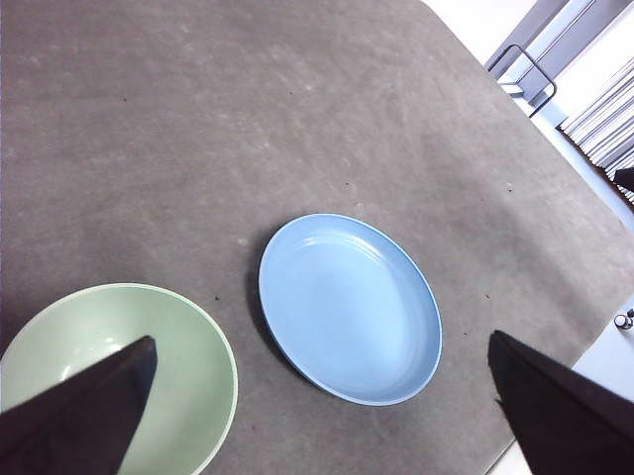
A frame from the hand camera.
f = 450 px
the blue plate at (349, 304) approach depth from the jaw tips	30 cm
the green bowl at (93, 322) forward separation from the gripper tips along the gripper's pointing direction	17 cm
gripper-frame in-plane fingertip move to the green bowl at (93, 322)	Left 16 cm, down 9 cm
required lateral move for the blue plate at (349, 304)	Right
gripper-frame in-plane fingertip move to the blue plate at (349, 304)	Right 2 cm, down 15 cm
